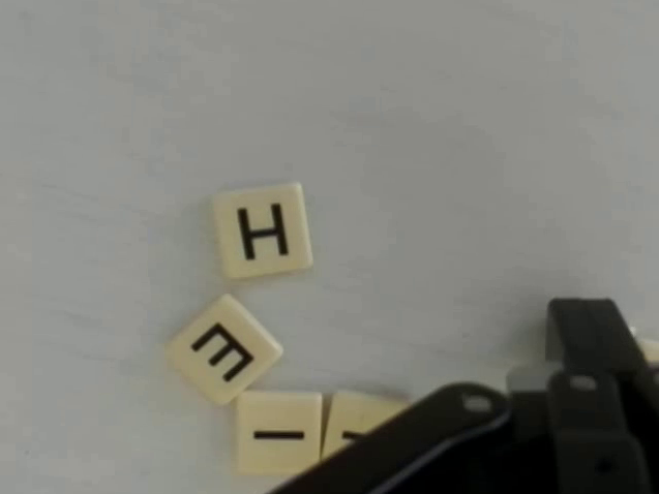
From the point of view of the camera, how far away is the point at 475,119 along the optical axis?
0.165m

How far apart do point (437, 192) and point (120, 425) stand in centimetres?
8.8

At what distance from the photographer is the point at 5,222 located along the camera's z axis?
172 mm

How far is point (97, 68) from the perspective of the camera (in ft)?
0.543

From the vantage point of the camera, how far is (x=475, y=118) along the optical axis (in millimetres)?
165

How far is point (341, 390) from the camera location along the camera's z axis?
17.5cm

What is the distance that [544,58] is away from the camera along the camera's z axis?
0.162 meters

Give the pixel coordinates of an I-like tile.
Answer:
(279, 433)

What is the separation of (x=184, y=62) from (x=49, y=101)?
0.028 m

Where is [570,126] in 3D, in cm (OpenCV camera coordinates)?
(5.4, -2.7, 16.4)

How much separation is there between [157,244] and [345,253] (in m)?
0.040

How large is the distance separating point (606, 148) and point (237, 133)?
0.267 ft

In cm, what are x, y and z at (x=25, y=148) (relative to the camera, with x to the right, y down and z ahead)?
(-6.2, -2.0, 16.9)

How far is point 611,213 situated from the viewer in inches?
6.58

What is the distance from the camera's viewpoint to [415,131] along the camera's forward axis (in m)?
0.166

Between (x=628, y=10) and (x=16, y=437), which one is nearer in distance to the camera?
(x=628, y=10)
